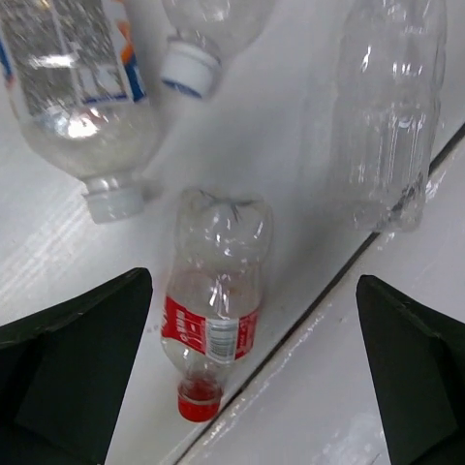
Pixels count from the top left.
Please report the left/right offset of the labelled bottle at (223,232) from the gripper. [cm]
2.0 left
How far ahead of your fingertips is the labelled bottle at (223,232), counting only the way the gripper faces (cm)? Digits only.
5.7
